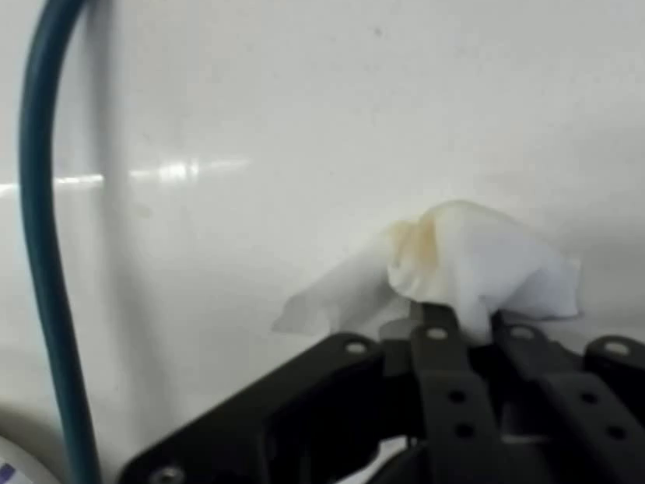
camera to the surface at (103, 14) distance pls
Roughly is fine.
That's 0.17 meters.
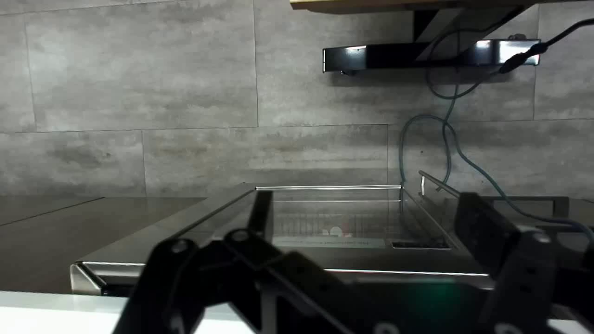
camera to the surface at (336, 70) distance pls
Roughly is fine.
That's 1.07 meters.
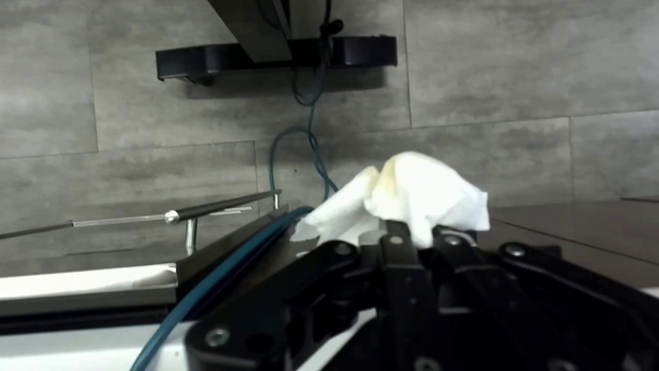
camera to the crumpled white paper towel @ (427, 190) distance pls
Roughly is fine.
That's 0.15 meters.
